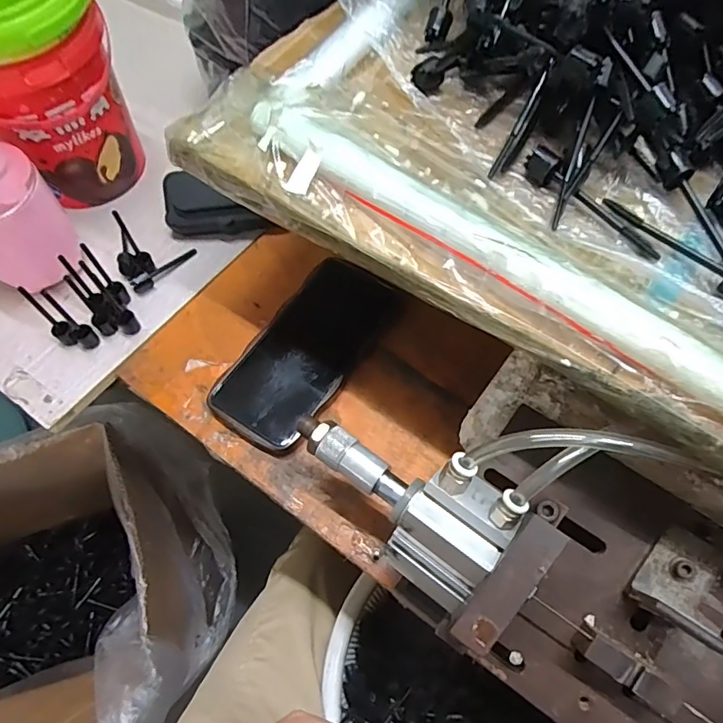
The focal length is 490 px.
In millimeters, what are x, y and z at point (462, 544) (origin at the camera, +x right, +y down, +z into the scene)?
(51, 93, 232)

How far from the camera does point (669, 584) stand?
0.255 m

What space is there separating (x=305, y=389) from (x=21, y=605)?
2.803 feet

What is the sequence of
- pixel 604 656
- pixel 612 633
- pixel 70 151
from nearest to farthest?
1. pixel 604 656
2. pixel 612 633
3. pixel 70 151

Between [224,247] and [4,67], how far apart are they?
0.178 m

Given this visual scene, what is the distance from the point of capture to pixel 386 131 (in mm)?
304

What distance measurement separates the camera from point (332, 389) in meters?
0.372

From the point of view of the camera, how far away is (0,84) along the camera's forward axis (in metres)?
0.391

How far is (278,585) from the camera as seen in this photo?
19.69 inches

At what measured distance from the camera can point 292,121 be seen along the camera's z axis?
0.295 m

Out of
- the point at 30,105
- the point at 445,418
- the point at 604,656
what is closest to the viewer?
the point at 604,656

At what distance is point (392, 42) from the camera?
1.114 ft

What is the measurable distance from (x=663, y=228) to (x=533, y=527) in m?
0.168

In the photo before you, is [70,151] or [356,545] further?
[70,151]

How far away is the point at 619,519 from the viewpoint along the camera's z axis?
0.278 meters

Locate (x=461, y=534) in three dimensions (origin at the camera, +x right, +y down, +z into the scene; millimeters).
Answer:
(51, 89, 236)

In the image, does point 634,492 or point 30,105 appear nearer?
point 634,492

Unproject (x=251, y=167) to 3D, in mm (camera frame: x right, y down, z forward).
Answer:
(-62, -105, 302)

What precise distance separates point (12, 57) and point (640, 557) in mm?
519

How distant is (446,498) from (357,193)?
0.552ft

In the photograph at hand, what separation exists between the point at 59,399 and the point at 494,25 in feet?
1.273

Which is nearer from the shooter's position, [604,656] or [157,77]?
[604,656]

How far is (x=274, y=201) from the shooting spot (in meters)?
0.297
